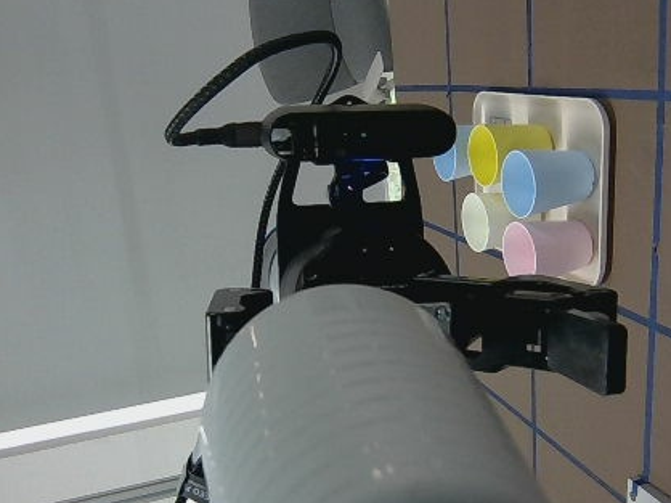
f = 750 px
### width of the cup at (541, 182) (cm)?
6.7

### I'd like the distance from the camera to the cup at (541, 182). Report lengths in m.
0.821

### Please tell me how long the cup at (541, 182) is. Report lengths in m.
0.101

